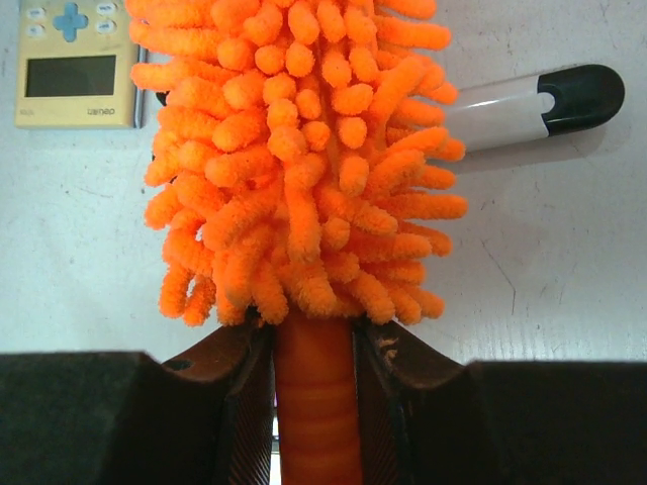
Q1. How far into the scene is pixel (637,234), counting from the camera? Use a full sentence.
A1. The camera depth at pixel (637,234) is 179 millimetres.

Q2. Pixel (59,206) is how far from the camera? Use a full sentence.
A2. The camera is separated from pixel (59,206) by 242 millimetres.

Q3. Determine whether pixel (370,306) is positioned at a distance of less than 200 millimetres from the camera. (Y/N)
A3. Y

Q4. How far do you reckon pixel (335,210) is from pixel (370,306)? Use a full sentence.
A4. The distance separating pixel (335,210) and pixel (370,306) is roughly 26 millimetres.

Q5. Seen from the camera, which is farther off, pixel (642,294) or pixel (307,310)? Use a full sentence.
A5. Given pixel (642,294) and pixel (307,310), the farther one from the lens is pixel (642,294).

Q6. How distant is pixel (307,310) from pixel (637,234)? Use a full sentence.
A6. The distance of pixel (637,234) from pixel (307,310) is about 168 millimetres.

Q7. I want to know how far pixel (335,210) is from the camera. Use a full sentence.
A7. The estimated depth of pixel (335,210) from the camera is 99 millimetres.

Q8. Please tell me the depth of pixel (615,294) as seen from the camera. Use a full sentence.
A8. The distance from the camera to pixel (615,294) is 181 millimetres.

